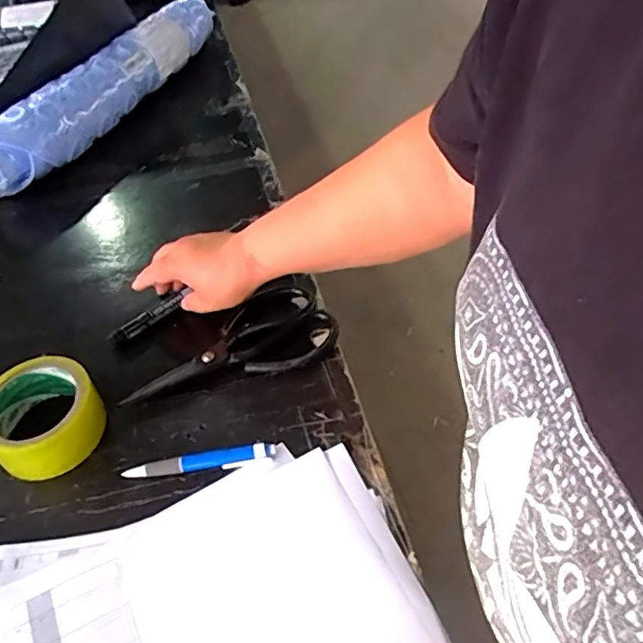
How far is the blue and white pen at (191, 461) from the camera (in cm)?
48.2
